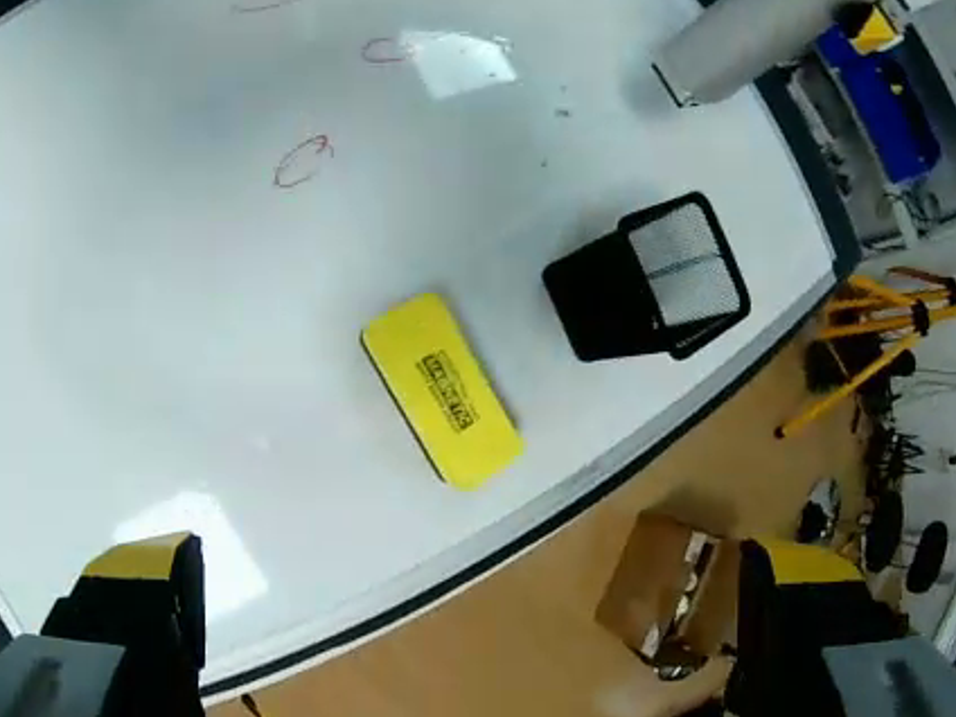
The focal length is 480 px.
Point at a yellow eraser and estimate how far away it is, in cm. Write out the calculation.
Pixel: (422, 357)
Opposite edges: (395, 307), (489, 476)
Span in pixels = √((489 − 395)² + (476 − 307)²) = 193 px
True span ≈ 10.9 cm
Distance = focal length × true span ÷ span in pixels = 480 × 10.9 ÷ 193 = 27.1 cm
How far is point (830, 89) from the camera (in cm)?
122.1
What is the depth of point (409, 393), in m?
0.255
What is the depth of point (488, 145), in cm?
31.6
